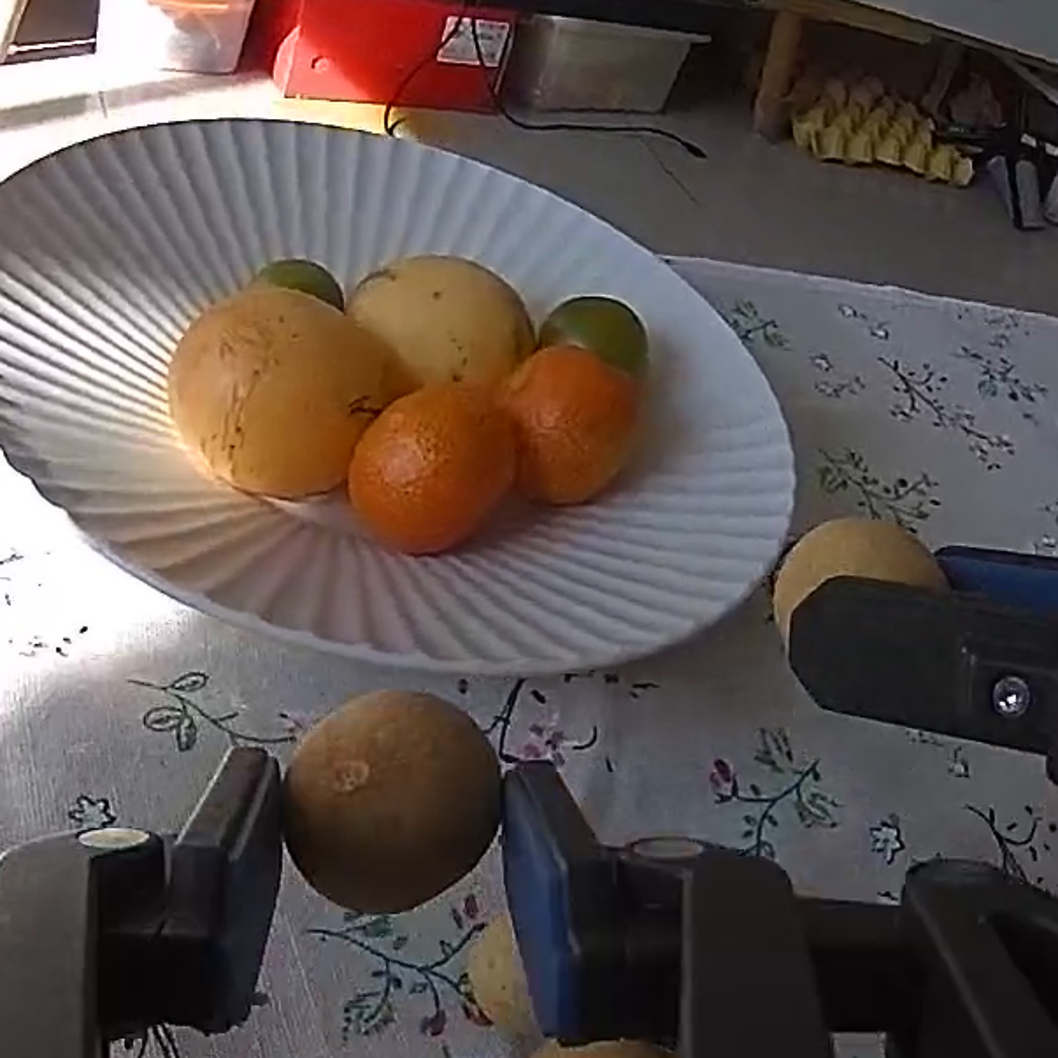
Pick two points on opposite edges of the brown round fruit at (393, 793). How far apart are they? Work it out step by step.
Physical span: about 2.4 cm
Opposite edges: (393, 690), (393, 913)
Span in pixels = 913 - 690 = 223 px
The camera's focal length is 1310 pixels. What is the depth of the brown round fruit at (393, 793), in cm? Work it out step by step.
Distance = focal length * physical span / span in pixels = 1310 * 2.4 / 223 = 14.1 cm
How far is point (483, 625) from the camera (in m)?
0.25
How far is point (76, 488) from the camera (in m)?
0.24
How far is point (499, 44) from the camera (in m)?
1.21
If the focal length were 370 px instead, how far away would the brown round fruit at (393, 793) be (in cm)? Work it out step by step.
Distance = focal length * physical span / span in pixels = 370 * 2.4 / 223 = 4.0 cm
